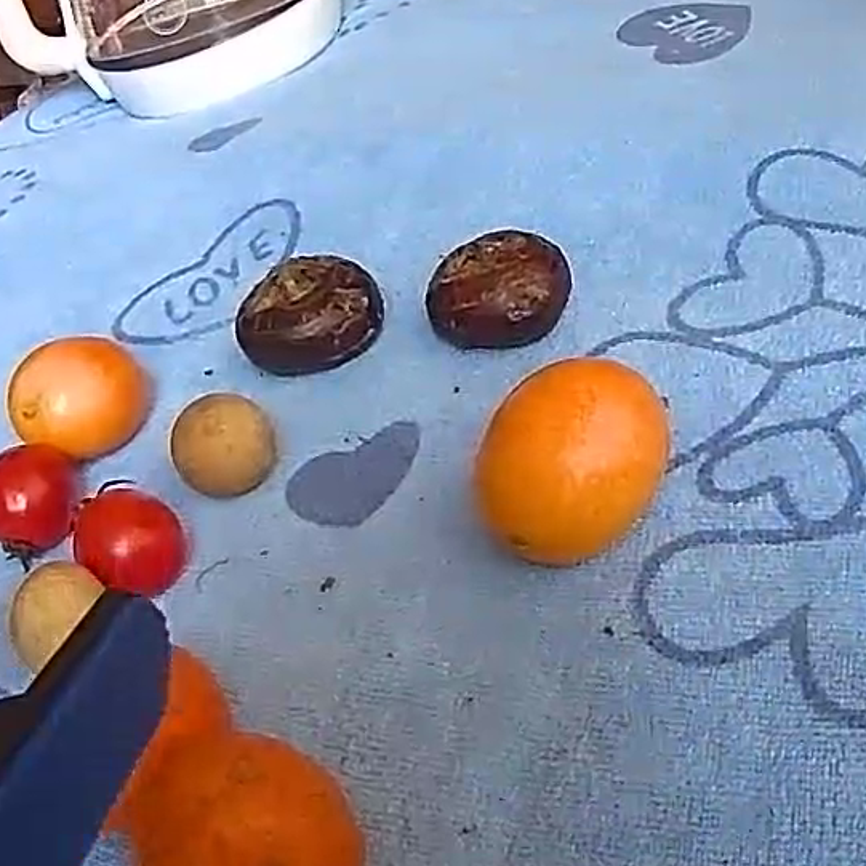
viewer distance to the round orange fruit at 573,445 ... 0.192 m.
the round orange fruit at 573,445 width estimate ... 0.036 m.
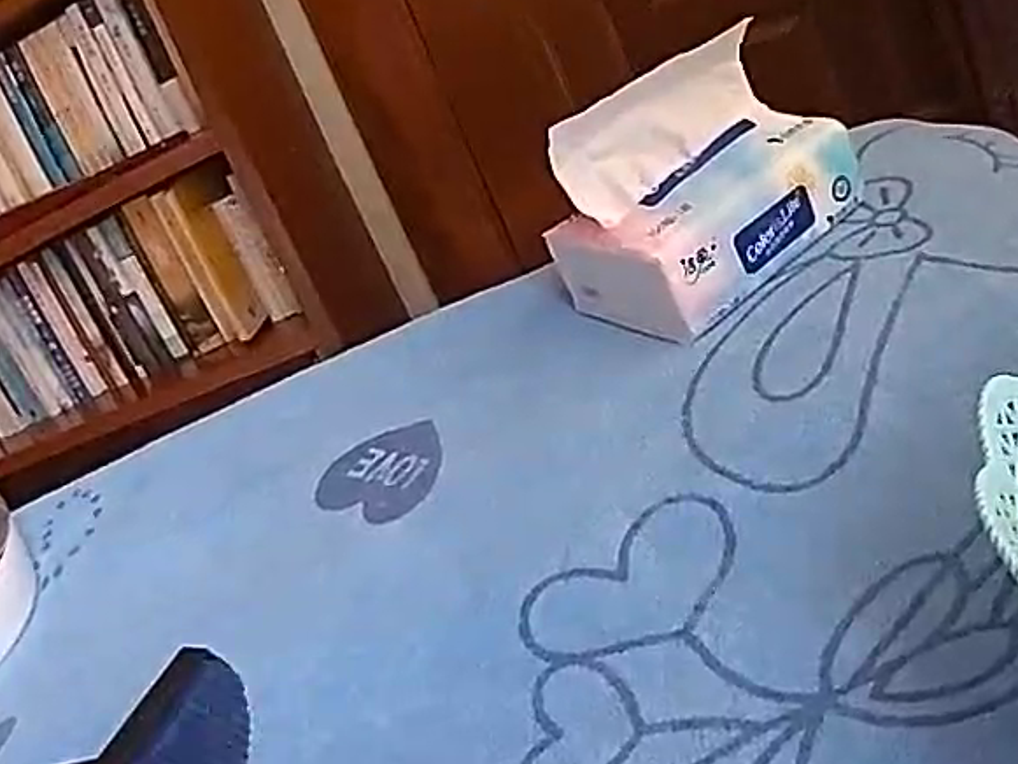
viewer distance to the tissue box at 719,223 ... 0.465 m.
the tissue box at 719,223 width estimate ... 0.064 m.
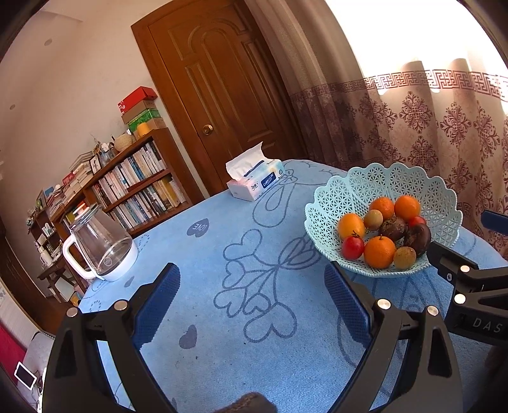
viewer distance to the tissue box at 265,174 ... 0.467 m.
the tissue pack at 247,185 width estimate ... 0.143 m.
